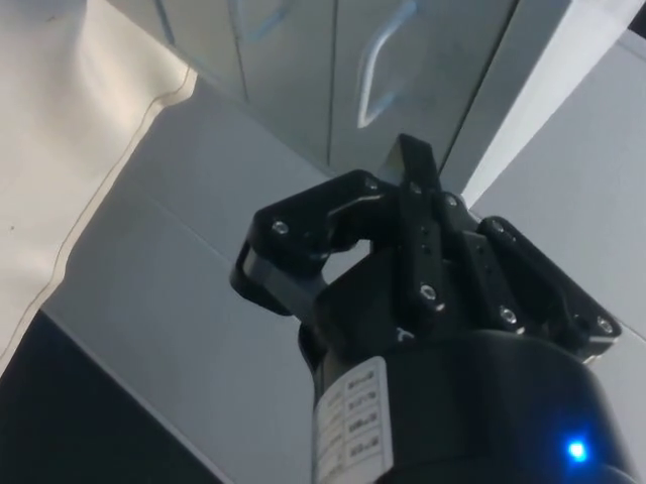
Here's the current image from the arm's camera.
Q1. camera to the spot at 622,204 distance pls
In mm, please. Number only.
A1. 1122

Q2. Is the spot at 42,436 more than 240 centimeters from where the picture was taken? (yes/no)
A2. No.

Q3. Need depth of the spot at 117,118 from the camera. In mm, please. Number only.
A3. 628

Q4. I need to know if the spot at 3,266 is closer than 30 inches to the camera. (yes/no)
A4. Yes.

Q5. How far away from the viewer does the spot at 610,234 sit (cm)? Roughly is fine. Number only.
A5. 113

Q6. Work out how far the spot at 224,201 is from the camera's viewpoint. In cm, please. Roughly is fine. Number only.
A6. 138

